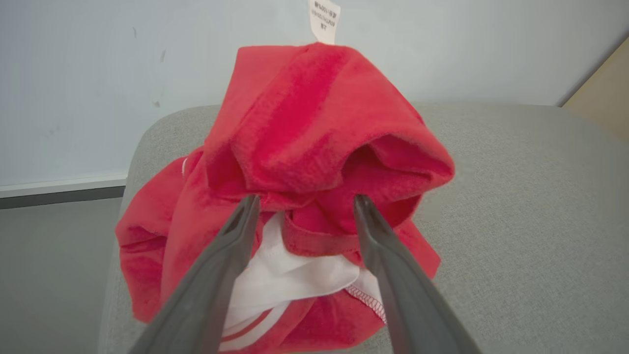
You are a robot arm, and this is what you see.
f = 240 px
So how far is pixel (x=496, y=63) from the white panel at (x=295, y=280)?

Roughly 666 millimeters.

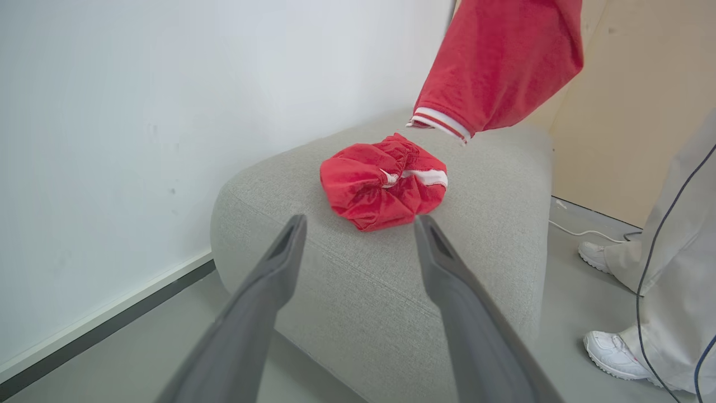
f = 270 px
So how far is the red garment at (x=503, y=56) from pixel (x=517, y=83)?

Roughly 32 millimeters.

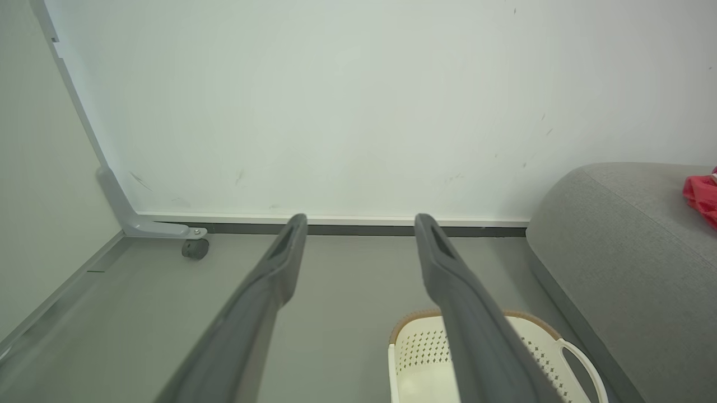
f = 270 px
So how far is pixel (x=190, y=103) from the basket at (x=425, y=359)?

Roughly 737 millimeters.

